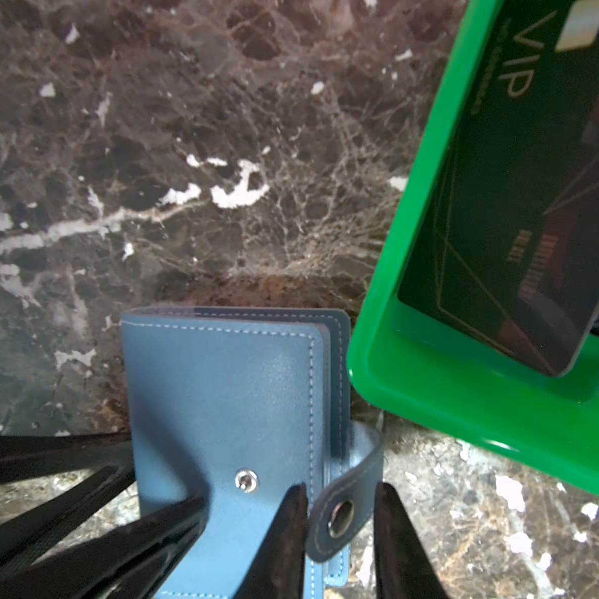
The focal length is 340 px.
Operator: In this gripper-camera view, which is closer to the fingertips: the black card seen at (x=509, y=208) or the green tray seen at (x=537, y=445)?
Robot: The green tray.
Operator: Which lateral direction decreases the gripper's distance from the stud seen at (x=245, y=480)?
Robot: Left.
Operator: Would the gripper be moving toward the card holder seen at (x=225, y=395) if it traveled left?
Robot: Yes.
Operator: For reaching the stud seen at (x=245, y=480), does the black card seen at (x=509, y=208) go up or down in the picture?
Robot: Down.
